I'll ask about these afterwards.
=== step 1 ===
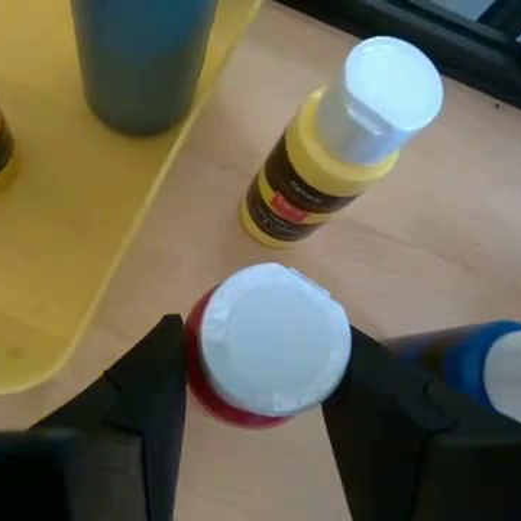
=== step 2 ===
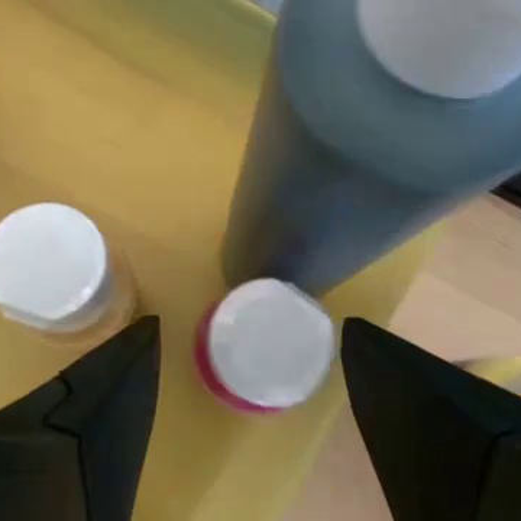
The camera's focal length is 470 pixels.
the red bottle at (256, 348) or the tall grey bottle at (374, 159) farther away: the red bottle
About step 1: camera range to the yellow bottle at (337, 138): 12.8 cm
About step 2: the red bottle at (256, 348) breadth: 2.7 cm
